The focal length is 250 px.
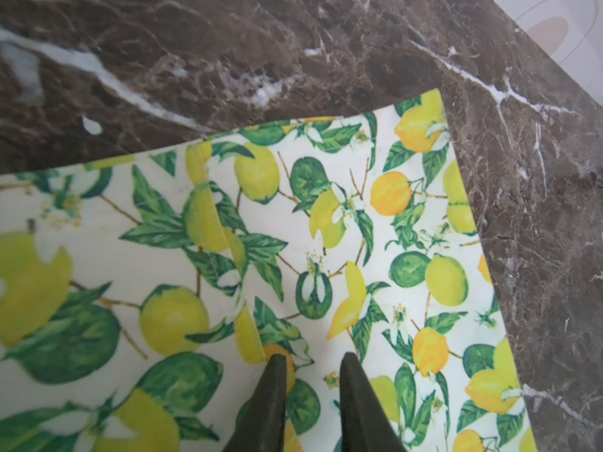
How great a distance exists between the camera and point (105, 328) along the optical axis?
0.086 m

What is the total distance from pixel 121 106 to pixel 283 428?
12.0 cm

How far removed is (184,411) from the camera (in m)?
0.091

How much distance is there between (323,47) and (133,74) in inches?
3.62

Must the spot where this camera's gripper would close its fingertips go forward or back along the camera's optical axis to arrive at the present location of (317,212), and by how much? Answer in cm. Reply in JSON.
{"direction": "forward", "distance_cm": 2.7}

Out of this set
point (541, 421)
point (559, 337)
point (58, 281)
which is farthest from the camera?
point (559, 337)

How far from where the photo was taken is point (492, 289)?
169 mm

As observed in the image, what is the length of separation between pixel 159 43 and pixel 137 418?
12.8 cm

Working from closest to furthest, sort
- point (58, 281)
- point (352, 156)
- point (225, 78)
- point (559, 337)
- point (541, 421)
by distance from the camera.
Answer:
point (58, 281) → point (225, 78) → point (352, 156) → point (541, 421) → point (559, 337)

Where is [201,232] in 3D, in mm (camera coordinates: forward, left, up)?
(100, 39, -2)

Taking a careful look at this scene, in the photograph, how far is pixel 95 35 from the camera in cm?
9.5

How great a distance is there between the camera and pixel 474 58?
0.200 m

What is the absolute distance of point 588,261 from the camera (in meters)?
0.242

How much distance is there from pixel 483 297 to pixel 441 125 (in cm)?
11.2

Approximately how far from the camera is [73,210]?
8.6cm

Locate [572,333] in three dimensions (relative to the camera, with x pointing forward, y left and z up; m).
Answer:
(0.211, -0.238, -0.088)

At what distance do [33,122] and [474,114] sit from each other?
247mm

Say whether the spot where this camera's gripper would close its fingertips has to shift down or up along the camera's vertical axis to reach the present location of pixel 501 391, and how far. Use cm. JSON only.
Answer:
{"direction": "down", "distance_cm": 5.0}

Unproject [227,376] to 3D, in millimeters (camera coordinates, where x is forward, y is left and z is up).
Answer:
(98, 28, -53)

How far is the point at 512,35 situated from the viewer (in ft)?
0.766

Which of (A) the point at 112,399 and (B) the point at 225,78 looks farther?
(B) the point at 225,78

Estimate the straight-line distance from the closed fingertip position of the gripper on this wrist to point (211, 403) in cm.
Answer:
3.7

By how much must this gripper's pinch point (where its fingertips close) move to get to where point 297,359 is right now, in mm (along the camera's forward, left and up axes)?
(15, 5, -2)

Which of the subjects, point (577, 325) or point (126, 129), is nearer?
point (126, 129)

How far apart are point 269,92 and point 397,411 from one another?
0.159 m

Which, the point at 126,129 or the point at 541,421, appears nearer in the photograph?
the point at 126,129

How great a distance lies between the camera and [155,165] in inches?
3.83
